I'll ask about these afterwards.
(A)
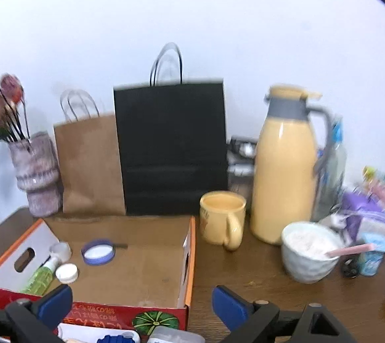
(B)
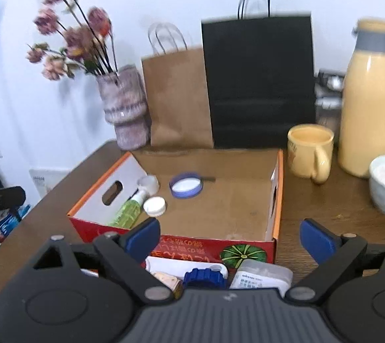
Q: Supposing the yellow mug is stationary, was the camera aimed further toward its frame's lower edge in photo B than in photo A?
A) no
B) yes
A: B)
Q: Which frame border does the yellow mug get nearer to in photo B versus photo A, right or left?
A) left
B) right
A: B)
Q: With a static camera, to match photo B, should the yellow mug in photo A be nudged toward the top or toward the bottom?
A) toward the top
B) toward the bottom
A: A)
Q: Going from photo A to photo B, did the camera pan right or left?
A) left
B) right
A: A)
